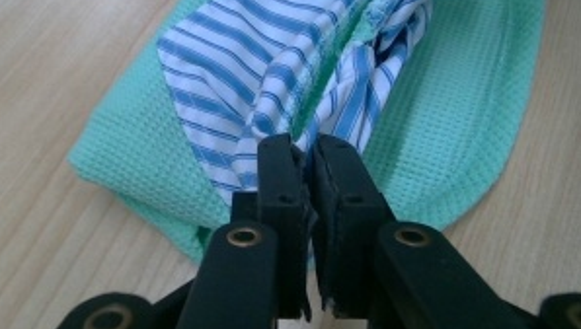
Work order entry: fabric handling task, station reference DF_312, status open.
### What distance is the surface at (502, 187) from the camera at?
14.9 centimeters

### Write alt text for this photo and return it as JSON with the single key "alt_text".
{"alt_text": "Black gripper fingers over a green textured cloth and a blue-and-white striped cloth on a light wood-grain surface"}

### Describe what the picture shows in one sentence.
A black gripper reaches toward a blue-and-white striped cloth lying with a textured green cloth on a light wood-grain surface.

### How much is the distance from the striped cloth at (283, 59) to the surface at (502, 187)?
8.6 centimeters

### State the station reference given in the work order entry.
The station reference is DF_312.

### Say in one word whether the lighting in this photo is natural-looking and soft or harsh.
Soft

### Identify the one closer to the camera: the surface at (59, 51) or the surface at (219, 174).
the surface at (219, 174)

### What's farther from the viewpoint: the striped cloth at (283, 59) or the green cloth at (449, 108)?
the green cloth

